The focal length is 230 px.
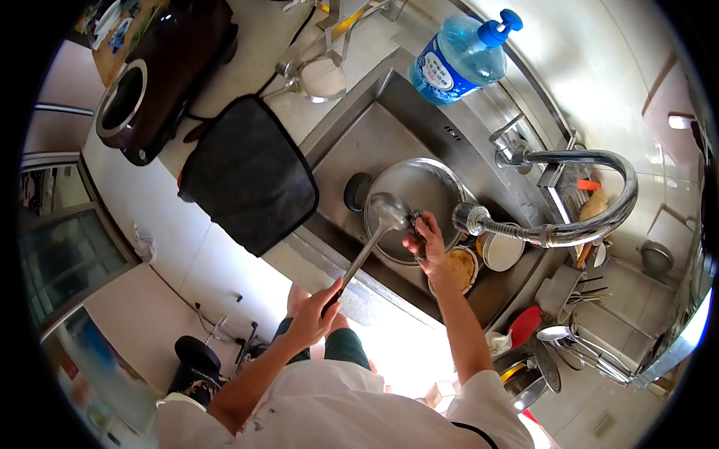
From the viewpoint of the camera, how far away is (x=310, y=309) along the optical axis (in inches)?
14.35

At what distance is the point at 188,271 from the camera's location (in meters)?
1.14

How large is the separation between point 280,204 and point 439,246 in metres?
0.32

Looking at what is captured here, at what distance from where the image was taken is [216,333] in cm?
101.1

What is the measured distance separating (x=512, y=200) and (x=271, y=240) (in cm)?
56.8

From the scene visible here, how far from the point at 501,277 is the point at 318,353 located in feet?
2.34

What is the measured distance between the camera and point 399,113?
545 millimetres

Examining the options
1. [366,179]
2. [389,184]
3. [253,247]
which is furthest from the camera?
[389,184]

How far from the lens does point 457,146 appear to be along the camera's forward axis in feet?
1.68

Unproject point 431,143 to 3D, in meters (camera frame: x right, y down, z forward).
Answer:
(0.170, -0.201, 0.587)

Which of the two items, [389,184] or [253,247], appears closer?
[253,247]

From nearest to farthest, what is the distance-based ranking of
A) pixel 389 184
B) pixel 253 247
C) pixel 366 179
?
pixel 253 247 < pixel 366 179 < pixel 389 184

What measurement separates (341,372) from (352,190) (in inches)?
16.80

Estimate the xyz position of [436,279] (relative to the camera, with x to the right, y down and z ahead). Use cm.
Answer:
(13.9, 12.7, 44.9)

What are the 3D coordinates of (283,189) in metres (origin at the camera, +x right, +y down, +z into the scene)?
(-0.156, -0.052, 0.399)

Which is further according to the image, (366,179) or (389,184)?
(389,184)

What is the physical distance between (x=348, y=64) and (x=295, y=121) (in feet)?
0.51

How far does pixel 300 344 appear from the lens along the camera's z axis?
1.125 ft

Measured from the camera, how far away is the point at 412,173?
1.986ft

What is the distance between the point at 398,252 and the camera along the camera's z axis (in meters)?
0.66

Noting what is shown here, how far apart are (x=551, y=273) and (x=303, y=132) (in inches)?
30.95

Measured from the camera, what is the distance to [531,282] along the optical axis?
21.06 inches
